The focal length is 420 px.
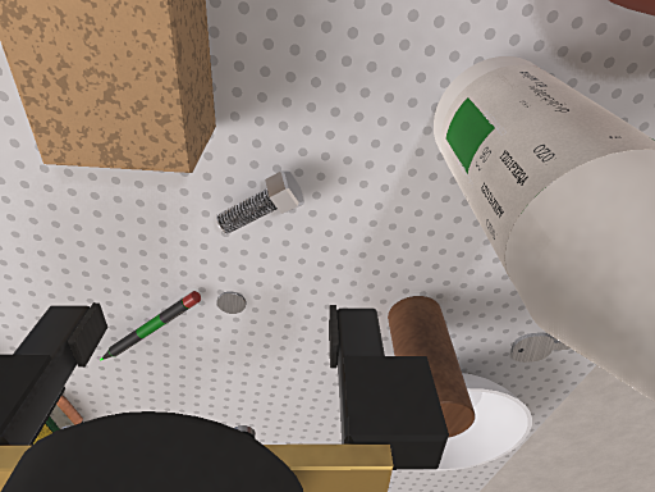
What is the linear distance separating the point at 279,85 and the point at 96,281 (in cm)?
16.5

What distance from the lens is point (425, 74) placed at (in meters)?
0.188

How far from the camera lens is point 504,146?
5.35 inches

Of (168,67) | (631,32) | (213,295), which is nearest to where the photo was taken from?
(168,67)

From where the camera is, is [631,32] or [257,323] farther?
[257,323]

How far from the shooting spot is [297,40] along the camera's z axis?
0.587 ft

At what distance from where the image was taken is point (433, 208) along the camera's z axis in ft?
0.756

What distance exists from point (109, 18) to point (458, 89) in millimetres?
134

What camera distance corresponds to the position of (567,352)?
30.6 centimetres

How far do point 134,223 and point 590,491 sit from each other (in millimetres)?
2307

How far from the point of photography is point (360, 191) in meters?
0.223

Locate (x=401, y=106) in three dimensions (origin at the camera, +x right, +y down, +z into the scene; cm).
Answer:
(3.4, -6.4, 19.7)

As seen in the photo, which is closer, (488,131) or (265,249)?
(488,131)

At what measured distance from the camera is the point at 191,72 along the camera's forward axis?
15.4cm

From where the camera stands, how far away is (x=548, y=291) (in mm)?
106

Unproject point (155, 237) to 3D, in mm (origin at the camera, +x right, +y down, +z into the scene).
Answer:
(-97, -5, 238)

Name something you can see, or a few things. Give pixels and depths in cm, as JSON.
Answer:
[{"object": "bottle", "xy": [560, 206], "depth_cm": 10.5}, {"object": "plug", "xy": [69, 410], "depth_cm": 32.7}, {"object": "box", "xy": [113, 80], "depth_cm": 14.0}, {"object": "cylinder", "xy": [433, 340], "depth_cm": 24.0}, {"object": "bolt", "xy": [264, 203], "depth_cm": 21.0}, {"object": "coin", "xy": [230, 303], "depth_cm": 26.7}]

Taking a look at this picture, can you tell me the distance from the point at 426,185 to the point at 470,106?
0.197 feet
